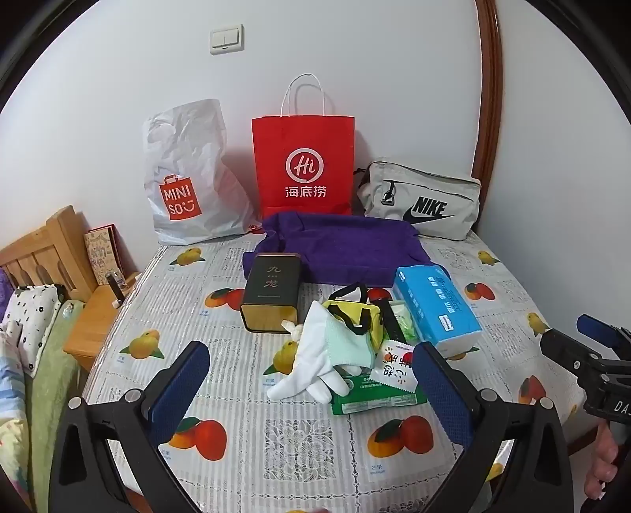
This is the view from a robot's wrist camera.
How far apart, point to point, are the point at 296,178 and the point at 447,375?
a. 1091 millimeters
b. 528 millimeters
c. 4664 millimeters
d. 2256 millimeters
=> b
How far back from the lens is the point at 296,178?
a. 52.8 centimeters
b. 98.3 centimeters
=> a
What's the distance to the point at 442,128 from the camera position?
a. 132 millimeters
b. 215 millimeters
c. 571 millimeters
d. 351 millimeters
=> c
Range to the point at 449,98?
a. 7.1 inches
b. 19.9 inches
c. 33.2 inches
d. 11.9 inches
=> b
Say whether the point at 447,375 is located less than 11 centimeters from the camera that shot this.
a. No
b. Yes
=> b
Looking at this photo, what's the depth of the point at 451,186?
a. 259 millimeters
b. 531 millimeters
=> b
